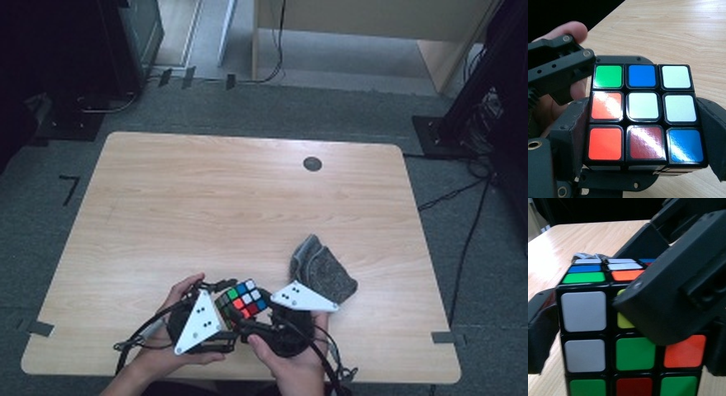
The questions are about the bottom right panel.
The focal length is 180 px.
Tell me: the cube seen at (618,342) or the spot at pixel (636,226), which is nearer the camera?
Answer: cube seen at (618,342)
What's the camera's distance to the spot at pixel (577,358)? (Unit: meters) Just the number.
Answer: 0.067
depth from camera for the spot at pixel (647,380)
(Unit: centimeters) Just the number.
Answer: 7.5
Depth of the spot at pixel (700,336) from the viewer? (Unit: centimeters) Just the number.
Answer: 7.5
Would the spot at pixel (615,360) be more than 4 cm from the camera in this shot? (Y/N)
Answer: Y
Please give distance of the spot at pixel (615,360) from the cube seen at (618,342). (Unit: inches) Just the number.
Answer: 0.3
